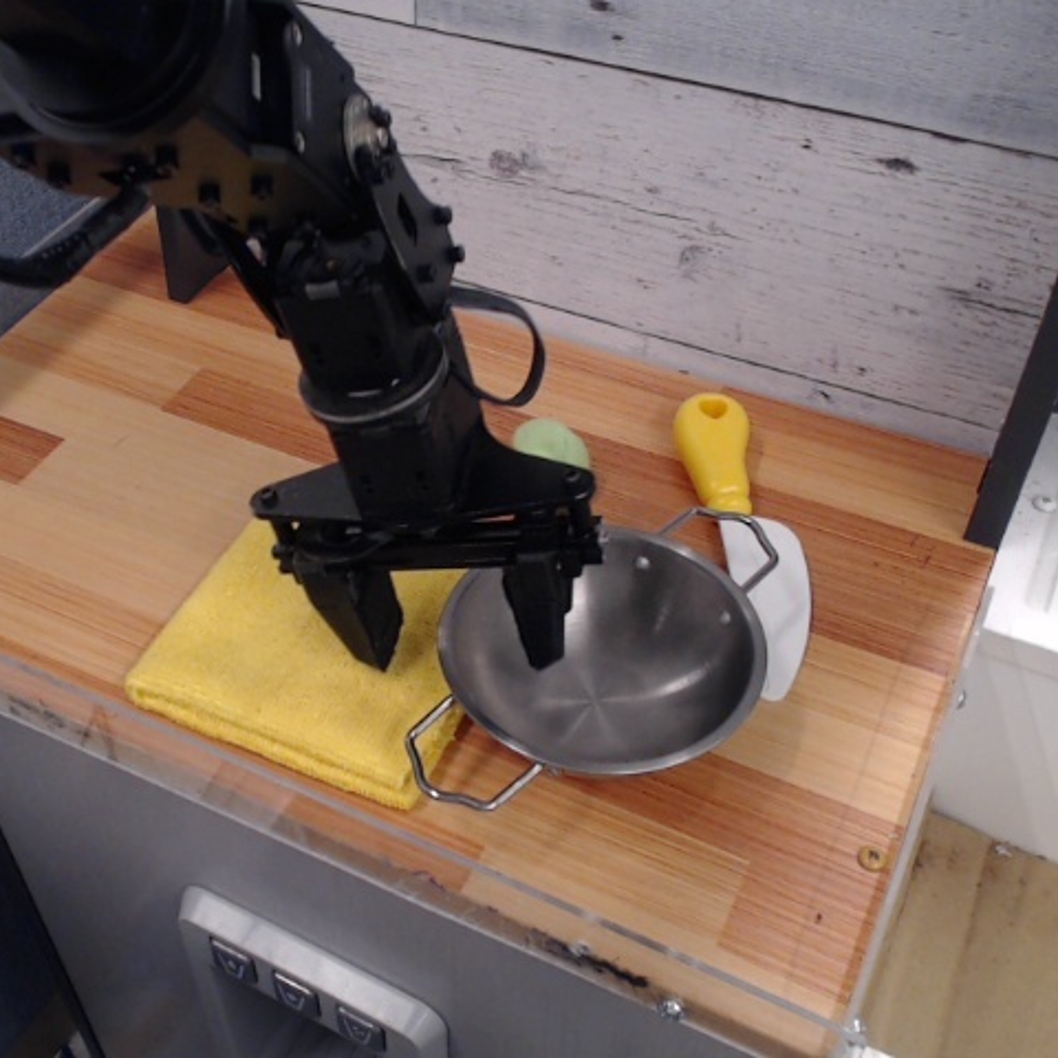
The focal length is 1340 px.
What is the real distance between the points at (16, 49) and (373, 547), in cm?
19.7
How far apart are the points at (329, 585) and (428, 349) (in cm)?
8.5
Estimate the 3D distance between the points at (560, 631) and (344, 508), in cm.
7.4
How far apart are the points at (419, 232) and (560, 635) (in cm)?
13.1
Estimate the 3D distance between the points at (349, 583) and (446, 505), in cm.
4.7
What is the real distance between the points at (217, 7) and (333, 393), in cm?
13.4
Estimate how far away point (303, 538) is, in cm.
40.0
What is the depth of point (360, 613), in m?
0.407
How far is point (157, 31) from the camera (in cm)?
22.3
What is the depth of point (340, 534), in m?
0.405
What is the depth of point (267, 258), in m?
0.343
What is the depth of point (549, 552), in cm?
37.3
